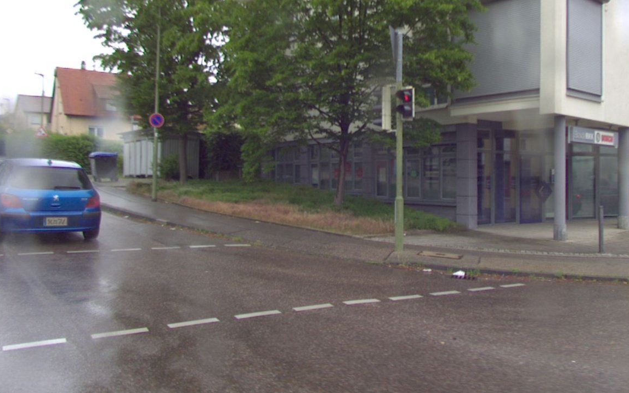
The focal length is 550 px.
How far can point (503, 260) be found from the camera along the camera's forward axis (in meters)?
9.71

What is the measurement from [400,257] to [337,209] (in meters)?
4.51

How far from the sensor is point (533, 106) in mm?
12880

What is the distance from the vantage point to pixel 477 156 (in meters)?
15.0

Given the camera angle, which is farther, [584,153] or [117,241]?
[584,153]

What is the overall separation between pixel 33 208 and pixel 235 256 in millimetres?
3273

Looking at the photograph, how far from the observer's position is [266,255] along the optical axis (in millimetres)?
9881

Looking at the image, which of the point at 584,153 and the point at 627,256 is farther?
the point at 584,153

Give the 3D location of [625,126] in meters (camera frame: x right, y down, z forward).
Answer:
(8.99, -1.96, 15.36)

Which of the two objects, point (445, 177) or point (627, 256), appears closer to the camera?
point (627, 256)

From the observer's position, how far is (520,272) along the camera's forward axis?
29.0 feet

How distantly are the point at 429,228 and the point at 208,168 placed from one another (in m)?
14.6

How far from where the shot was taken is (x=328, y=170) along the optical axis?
2104cm

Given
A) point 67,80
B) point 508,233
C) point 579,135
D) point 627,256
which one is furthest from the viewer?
point 67,80

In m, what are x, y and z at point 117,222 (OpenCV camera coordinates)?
(-3.32, 0.42, 9.46)

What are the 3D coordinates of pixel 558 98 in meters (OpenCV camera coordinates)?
(5.60, -2.18, 12.24)

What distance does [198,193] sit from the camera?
664 inches

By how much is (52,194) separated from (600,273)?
29.3 ft

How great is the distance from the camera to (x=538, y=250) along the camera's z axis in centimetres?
1079

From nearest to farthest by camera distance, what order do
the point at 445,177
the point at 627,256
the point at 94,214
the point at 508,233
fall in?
the point at 94,214, the point at 627,256, the point at 508,233, the point at 445,177

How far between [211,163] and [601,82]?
17.8 meters

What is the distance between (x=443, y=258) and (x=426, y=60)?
4430mm

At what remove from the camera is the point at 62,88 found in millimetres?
56610
